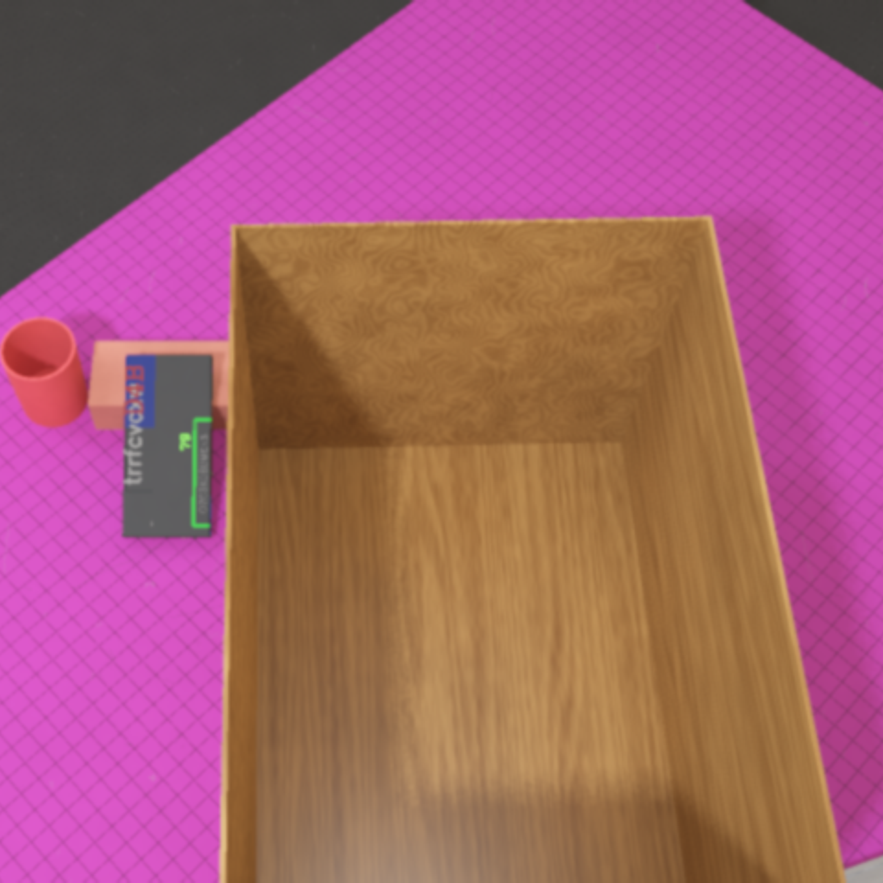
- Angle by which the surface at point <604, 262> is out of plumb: 0 deg
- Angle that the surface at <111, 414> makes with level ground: 89 deg
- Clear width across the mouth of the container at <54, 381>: 0.042 meters
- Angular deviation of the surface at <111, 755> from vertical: 90 deg
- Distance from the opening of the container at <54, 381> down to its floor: 0.053 meters
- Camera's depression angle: 61 deg
